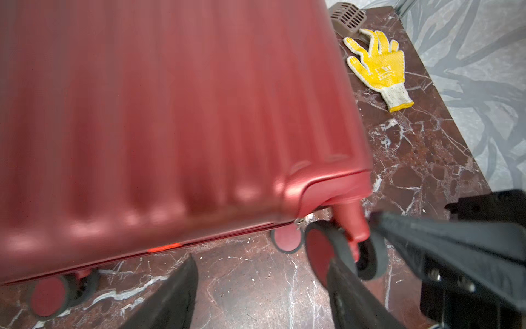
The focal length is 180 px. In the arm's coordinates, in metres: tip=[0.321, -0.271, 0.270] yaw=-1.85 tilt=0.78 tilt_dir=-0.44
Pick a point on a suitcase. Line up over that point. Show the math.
Suitcase: pixel (181, 132)
Where the gripper would land: (240, 236)
Offset right in the picture ≈ -0.052 m
Offset up in the picture ≈ 0.075 m
Picture right, in the arm's axes = (cos(yaw), sin(yaw)) = (cos(-1.85), sin(-1.85)) = (-0.276, -0.961)
Picture up, in the arm's axes = (-sin(yaw), cos(yaw)) = (0.961, -0.276)
Move = offset right × picture right + offset up × picture up = -0.052 × (-0.276, -0.961) + 0.075 × (0.961, -0.276) = (0.086, 0.029) m
New position = tip + move = (0.321, -0.271) + (0.086, 0.029) = (0.407, -0.242) m
Length of the move = √(0.086² + 0.029²) = 0.091 m
Lined up before the move (within 0.02 m)? 0.091 ≥ 0.02, so no
